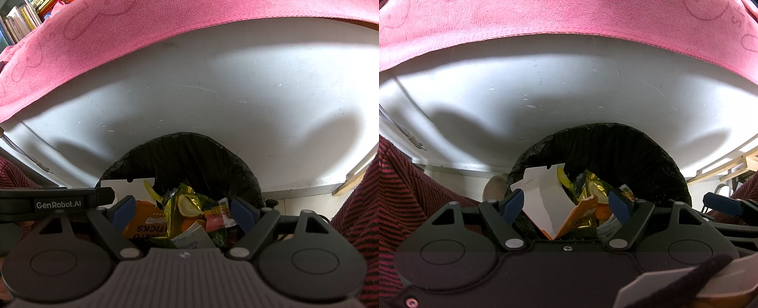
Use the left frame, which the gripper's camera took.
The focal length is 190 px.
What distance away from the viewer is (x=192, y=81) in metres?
0.24

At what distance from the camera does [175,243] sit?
12.02 inches

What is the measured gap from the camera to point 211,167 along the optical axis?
33.4 cm

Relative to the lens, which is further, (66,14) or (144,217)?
(144,217)

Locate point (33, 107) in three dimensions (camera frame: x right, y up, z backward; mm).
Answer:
(-340, 101, -293)

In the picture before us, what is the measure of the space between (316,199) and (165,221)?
567mm

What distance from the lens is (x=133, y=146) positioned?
1.304 feet

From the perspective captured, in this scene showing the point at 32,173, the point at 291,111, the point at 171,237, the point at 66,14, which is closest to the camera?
the point at 66,14

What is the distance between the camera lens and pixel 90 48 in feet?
0.49

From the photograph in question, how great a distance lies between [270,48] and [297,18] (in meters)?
0.06

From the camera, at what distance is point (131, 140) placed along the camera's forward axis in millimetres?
378

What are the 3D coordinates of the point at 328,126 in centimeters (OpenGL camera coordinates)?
(27.0, 5.2, -28.6)

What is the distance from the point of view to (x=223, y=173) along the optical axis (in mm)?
314

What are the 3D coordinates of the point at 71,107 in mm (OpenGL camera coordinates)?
(-225, 89, -296)

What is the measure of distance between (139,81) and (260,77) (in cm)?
17.0

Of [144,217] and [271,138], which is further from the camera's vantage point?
[271,138]

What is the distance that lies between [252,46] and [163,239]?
0.34m

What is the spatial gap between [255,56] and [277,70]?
3.8 centimetres

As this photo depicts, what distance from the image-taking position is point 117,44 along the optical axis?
0.15 metres

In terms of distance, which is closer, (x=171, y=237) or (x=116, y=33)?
(x=116, y=33)

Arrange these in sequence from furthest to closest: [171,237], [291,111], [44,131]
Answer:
1. [44,131]
2. [171,237]
3. [291,111]

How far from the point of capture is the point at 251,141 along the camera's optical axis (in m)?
0.35

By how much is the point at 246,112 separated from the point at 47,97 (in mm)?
364
